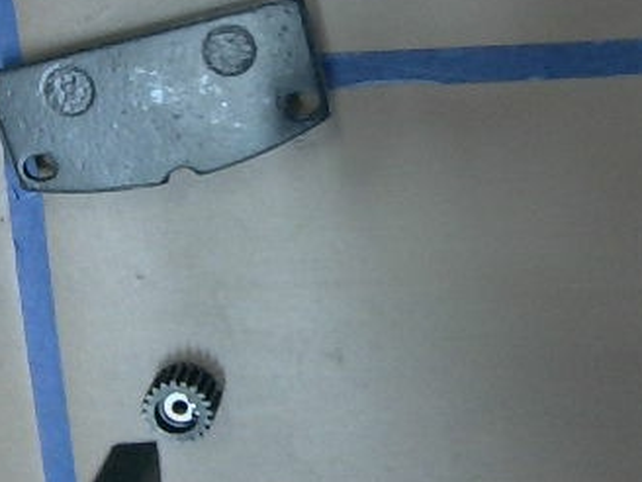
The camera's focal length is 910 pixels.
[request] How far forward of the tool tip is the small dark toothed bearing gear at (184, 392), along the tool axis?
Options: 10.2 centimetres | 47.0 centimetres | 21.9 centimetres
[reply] 10.2 centimetres
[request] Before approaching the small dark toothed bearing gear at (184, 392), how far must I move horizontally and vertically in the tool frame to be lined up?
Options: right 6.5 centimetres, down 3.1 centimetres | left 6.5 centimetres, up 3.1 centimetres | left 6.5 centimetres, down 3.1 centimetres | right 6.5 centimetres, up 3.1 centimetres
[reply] left 6.5 centimetres, down 3.1 centimetres
